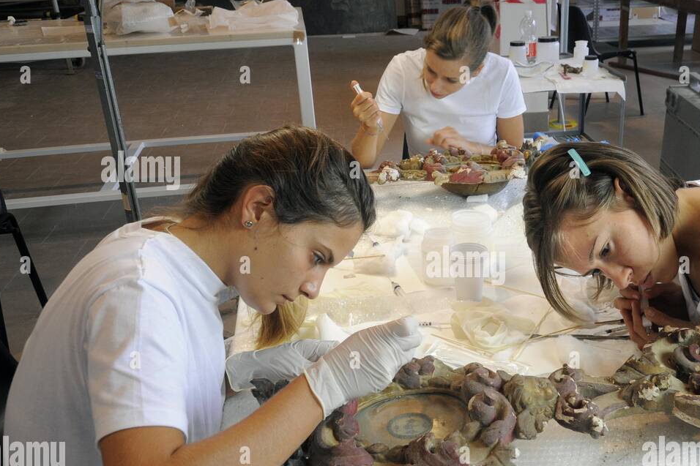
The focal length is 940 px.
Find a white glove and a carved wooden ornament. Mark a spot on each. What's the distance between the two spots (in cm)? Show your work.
White glove: pixel (363, 363), depth: about 110.2 cm
Carved wooden ornament: pixel (509, 409), depth: about 115.2 cm
Difference across the image: about 18.4 cm
Depth difference = 115.2 - 110.2 = 5.0 cm
Straight-line distance = sqrt(difference across the image^2 + depth difference^2) = sqrt(18.4^2 + 5.0^2) = 19.1 cm
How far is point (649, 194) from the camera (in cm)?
129.3
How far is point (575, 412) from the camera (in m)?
1.17
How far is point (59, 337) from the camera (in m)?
1.05
